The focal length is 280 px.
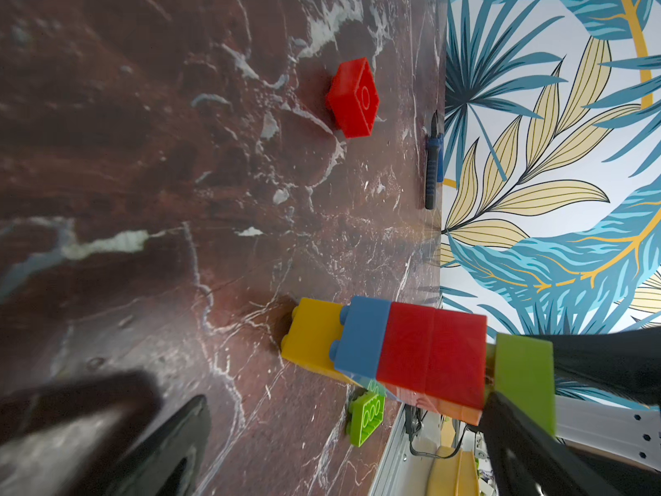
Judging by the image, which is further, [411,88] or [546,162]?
[546,162]

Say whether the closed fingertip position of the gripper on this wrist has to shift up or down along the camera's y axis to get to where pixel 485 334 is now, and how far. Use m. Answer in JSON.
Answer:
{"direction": "up", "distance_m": 0.019}

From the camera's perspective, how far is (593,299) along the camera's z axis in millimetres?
603

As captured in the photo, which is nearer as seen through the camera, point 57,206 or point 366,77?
point 57,206

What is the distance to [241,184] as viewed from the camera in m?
0.126

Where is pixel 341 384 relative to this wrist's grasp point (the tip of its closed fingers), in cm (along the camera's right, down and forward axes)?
(0.4, 5.4, 13.2)

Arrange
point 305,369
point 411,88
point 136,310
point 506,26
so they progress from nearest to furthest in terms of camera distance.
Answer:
1. point 136,310
2. point 305,369
3. point 411,88
4. point 506,26

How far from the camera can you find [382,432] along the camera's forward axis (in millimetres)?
337

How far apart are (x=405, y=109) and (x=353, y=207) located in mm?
193

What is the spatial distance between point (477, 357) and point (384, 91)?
256 millimetres

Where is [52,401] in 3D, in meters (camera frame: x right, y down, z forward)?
(-0.071, 0.037, 0.076)

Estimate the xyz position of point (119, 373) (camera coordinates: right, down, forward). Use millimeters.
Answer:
(-64, 36, 89)

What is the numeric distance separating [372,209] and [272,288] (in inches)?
5.82

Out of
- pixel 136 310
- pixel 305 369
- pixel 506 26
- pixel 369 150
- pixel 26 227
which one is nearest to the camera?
pixel 26 227

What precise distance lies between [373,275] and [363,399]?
0.106m

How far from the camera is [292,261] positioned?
16.1 cm

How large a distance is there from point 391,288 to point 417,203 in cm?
17.1

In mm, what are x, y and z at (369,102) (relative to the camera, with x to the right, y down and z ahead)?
(27, -93, 188)

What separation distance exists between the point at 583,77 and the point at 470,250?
406mm

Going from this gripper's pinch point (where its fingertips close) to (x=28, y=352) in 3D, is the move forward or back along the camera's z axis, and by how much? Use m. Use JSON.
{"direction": "back", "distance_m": 0.023}

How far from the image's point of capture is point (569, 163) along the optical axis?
57.4 cm

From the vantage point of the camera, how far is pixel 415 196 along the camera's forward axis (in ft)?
1.397

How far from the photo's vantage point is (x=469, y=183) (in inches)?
26.89

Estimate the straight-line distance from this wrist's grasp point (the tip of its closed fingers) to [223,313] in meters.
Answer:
0.062

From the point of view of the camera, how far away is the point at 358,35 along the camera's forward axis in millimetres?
218

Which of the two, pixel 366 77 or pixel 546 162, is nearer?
pixel 366 77

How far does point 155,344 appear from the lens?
0.321 ft
